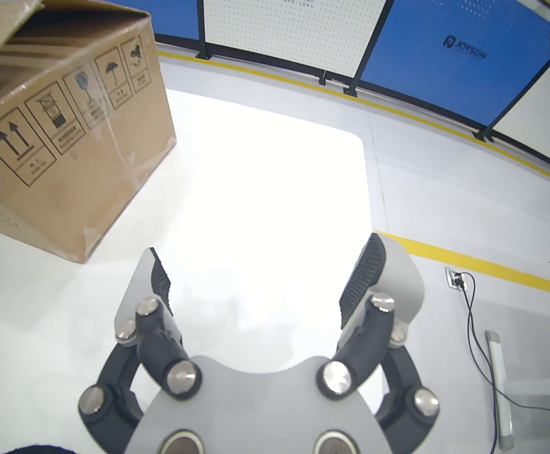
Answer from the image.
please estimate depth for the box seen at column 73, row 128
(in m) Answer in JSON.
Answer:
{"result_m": 0.169}
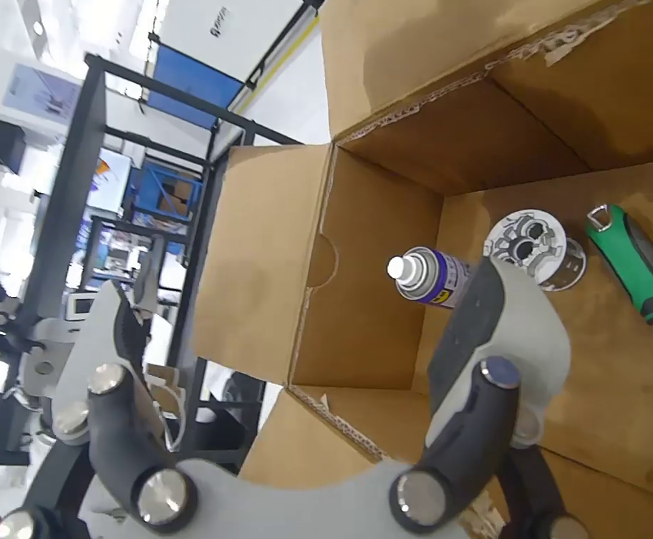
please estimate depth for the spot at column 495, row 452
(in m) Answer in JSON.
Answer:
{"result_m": 0.069}
